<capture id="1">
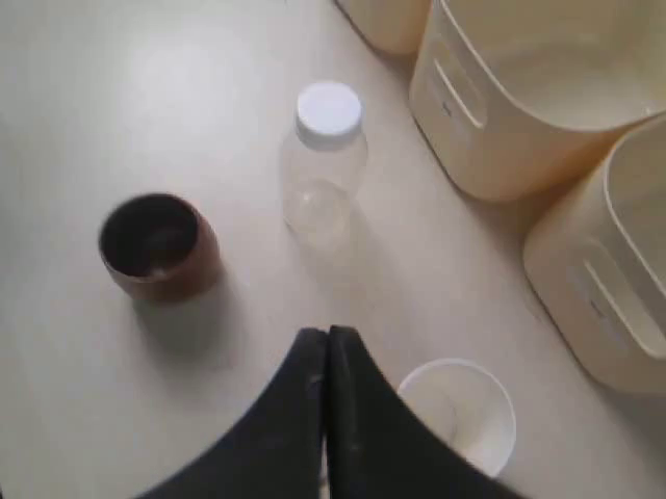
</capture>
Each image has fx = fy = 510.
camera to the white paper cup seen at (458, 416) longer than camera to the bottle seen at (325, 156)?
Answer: Yes.
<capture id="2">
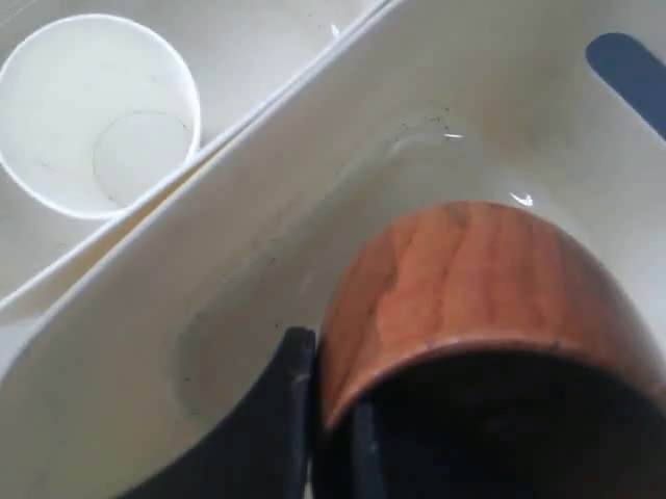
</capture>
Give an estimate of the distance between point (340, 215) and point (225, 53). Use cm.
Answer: Approximately 10.8 cm.
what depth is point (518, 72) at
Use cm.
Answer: Approximately 21.6 cm.
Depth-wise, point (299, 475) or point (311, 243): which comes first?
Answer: Point (299, 475).
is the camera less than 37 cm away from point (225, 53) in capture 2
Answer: Yes.
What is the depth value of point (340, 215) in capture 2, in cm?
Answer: Approximately 26.9 cm.
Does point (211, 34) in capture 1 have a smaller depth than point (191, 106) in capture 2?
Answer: No.
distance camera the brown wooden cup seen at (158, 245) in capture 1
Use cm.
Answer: Approximately 38.3 cm.
